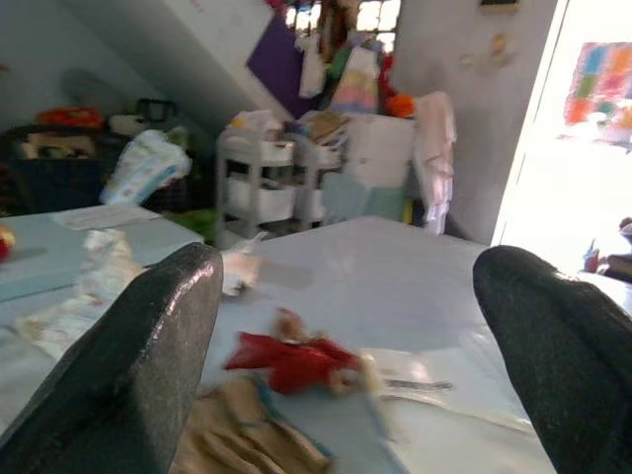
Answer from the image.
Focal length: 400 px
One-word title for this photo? Clutter
How far away does the brown wrapper seen at (246, 434) sit from the point where this was shot? 8.8 inches
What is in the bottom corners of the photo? Those are the dark fingers of the gripper.
Need depth of the red wrapper seen at (291, 360) from the camera. 10.8 inches
When you look at this picture and think about how far things are from the camera, which would you say is nearer, the spot at pixel (182, 403) or the white paper seen at (416, 370)? the spot at pixel (182, 403)
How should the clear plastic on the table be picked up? Pinch it gently by an edge.
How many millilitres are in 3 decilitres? There are 300 millilitres in 3 decilitres.
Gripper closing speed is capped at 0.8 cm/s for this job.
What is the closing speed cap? The gripper's closing speed is capped at 0.8 cm/s.
